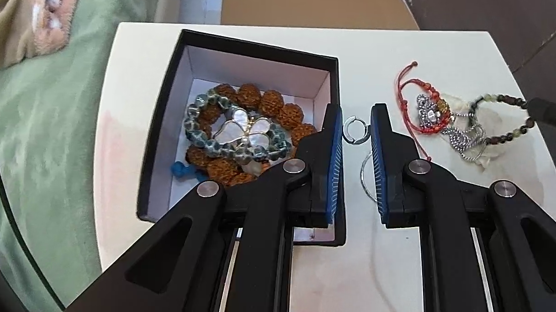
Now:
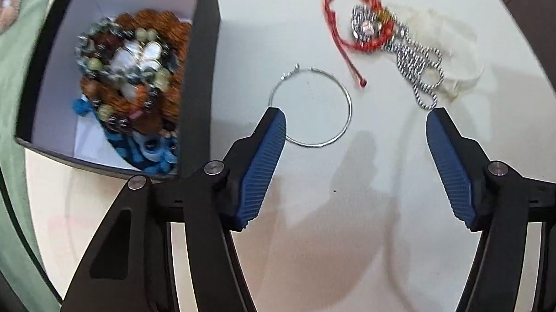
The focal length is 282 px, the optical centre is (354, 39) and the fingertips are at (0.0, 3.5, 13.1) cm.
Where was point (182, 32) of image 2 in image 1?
[295, 114]
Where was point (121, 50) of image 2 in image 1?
[230, 123]
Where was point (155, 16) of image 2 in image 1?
[263, 94]
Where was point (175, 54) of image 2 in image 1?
[287, 133]
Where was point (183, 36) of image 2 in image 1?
[296, 118]
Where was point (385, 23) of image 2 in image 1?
[443, 112]
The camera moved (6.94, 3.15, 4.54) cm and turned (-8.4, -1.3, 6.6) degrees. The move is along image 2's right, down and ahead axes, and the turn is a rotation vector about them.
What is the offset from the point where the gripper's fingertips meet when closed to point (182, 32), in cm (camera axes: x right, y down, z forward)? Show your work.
Match in image 1: (295, 114)
Lens distortion: too large to triangulate
Depth ≈ 14.4 cm
Right of the camera ≈ -10.2 cm
Down from the camera ≈ -0.4 cm
From the fingertips = (right, down, depth) − fingertips = (-10.2, -0.4, 14.4) − (0.0, 3.5, 13.1) = (-10.2, -3.9, 1.3) cm
Would the fingertips close on that exact spot? no
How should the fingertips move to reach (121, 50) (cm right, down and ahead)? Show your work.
Match in image 1: (230, 123)
Lens distortion: too large to triangulate
Depth ≈ 12.8 cm
Right of the camera ≈ -14.2 cm
Down from the camera ≈ 0.7 cm
From the fingertips = (right, down, depth) − fingertips = (-14.2, 0.7, 12.8) − (0.0, 3.5, 13.1) = (-14.2, -2.8, -0.3) cm
Would the fingertips close on that exact spot? no
